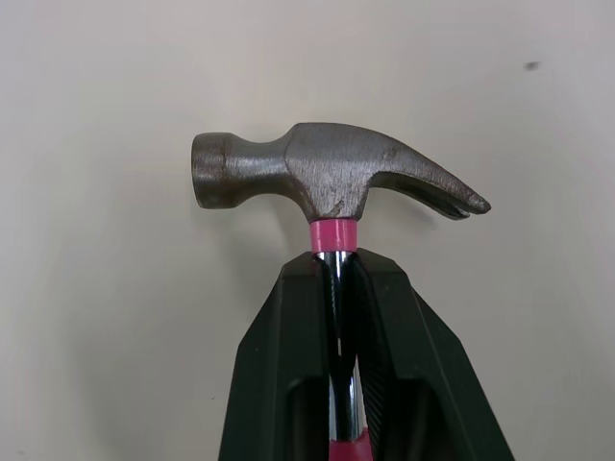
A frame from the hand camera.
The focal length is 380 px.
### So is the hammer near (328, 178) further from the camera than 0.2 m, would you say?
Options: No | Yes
No

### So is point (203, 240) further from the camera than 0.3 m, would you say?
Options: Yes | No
No

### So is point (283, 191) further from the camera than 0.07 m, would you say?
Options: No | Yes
Yes

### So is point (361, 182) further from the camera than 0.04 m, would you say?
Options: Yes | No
Yes

